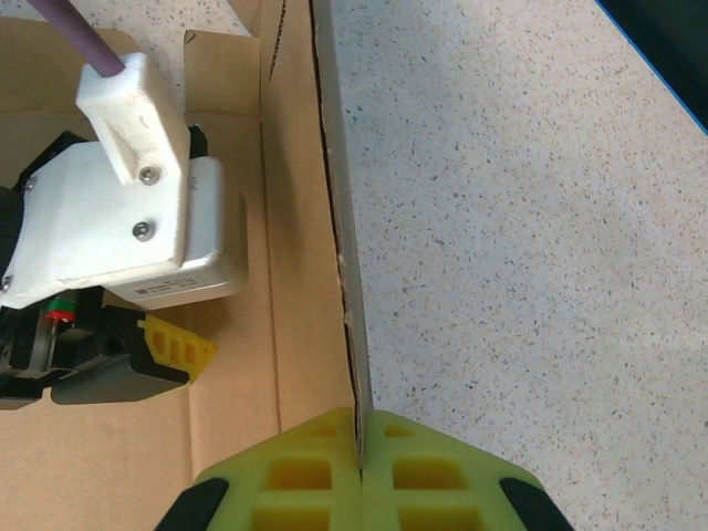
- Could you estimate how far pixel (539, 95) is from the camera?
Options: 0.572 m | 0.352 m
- 0.352 m
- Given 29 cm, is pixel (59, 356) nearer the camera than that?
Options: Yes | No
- Yes
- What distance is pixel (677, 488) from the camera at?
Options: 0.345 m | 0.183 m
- 0.345 m
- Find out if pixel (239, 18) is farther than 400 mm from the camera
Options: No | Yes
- No
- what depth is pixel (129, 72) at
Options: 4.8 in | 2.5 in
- 4.8 in
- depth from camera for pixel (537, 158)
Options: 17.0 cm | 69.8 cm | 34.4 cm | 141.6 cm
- 34.4 cm
